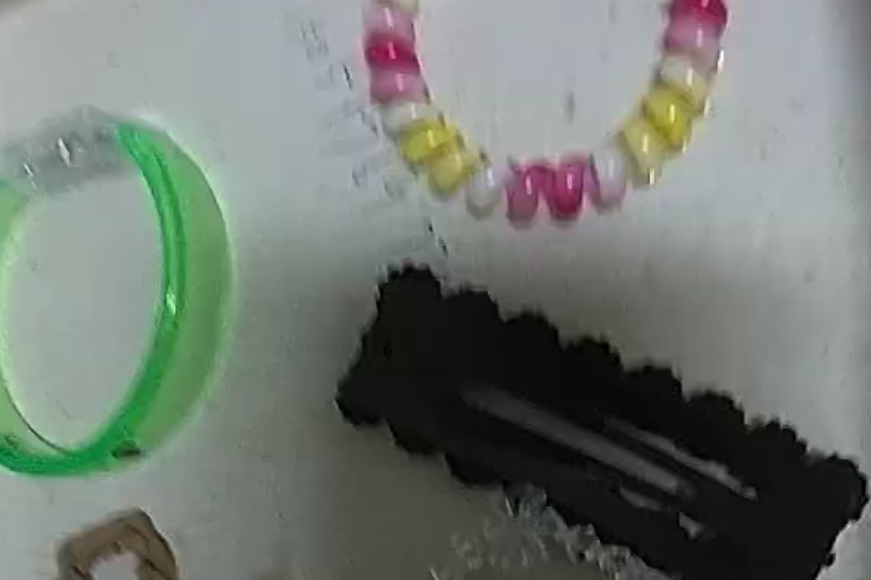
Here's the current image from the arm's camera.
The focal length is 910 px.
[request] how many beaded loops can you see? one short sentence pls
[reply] There is one beaded loop, partly in view.
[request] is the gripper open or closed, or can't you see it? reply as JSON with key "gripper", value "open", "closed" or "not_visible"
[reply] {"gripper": "not_visible"}
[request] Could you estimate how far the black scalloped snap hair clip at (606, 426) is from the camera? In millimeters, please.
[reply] The camera depth at the black scalloped snap hair clip at (606, 426) is 129 mm.
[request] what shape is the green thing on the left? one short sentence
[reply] It's a round ring-shaped band.
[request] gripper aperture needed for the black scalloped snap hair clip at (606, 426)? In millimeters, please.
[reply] The black scalloped snap hair clip at (606, 426) is roughly 26 mm across.
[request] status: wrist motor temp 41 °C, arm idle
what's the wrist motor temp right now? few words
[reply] 41 °C
